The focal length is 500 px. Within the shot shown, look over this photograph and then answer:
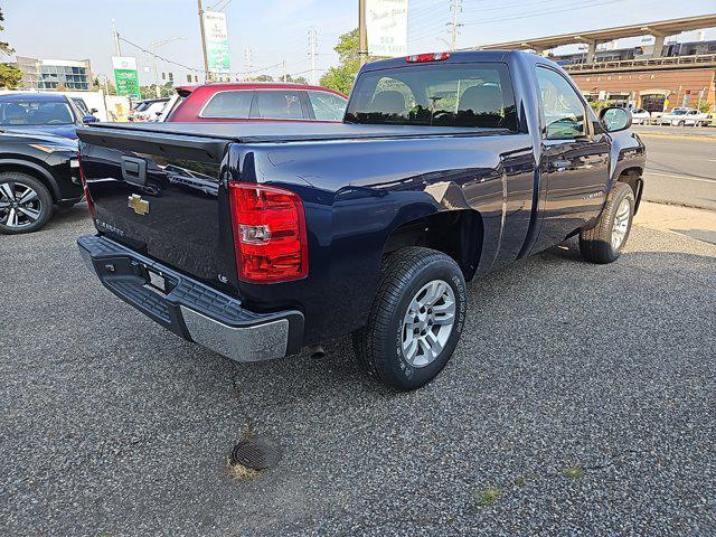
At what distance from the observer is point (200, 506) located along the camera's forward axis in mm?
2068

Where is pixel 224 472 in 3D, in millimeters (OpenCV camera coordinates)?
(-603, 921, 2260)

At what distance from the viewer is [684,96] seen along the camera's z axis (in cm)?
6756

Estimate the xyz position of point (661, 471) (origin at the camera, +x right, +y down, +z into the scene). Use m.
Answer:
(1.37, 0.92, 2.26)

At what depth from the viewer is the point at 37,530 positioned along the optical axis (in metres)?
1.95

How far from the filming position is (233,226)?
2.06 meters

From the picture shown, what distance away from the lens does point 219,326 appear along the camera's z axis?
2.10 metres

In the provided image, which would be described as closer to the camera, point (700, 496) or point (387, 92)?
point (700, 496)

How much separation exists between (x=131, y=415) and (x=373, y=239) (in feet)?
5.25

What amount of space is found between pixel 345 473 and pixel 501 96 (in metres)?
2.69

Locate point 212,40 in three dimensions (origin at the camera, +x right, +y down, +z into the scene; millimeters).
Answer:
(-9170, -14299, 31453)

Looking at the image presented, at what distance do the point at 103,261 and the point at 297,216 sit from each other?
1.45 m

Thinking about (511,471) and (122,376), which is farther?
(122,376)

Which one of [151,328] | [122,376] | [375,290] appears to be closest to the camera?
[375,290]

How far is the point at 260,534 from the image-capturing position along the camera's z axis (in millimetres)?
1939

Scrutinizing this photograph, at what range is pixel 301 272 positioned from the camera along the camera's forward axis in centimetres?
212

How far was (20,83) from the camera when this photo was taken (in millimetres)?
48812

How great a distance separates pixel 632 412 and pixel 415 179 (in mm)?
1709

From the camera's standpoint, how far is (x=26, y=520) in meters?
1.99

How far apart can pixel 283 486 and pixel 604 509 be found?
4.41 ft

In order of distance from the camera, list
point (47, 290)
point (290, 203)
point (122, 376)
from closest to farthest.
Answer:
point (290, 203)
point (122, 376)
point (47, 290)

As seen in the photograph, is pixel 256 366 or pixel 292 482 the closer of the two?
pixel 292 482

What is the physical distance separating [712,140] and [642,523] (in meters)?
30.6
